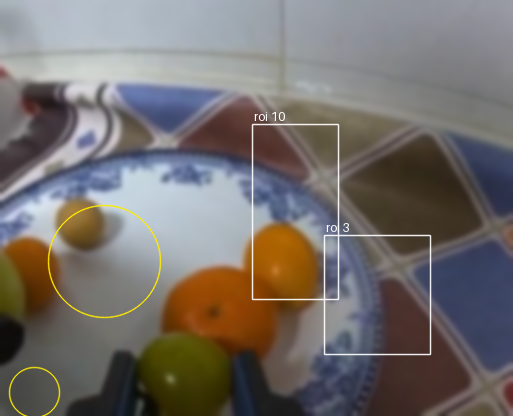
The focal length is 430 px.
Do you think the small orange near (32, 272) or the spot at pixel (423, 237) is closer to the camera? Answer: the small orange near (32, 272)
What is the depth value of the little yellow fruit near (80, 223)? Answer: 7.9 in
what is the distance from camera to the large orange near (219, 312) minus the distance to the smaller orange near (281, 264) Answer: -1.2 in
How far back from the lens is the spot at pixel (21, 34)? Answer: 11.9 in
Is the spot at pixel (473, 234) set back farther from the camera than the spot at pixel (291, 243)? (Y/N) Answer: Y
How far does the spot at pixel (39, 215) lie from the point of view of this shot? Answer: 8.7 in
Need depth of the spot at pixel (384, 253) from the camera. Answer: 8.4 in
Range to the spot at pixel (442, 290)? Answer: 7.7 in
